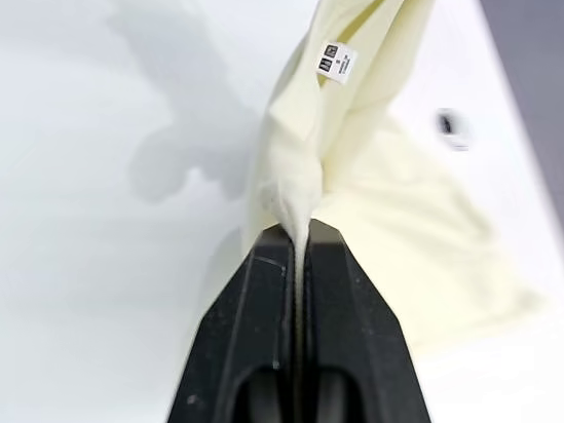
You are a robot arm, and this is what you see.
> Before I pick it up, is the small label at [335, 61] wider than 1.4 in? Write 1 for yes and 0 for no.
0
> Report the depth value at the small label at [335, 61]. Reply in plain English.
Relative to the camera, the small label at [335, 61] sits at a depth of 127 mm.
